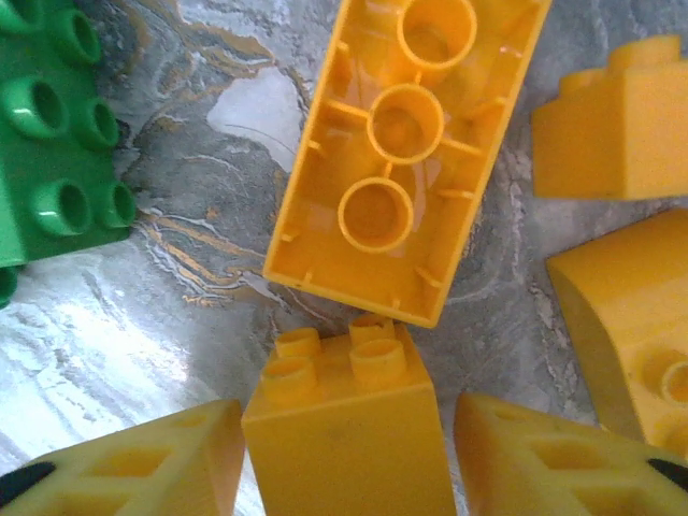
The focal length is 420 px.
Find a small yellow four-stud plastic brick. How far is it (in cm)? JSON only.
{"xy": [344, 457], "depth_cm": 6.8}
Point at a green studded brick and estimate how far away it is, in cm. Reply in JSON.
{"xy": [54, 141], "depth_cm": 7.1}
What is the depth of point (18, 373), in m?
0.098
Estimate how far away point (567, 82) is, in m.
0.081
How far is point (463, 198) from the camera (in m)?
0.073
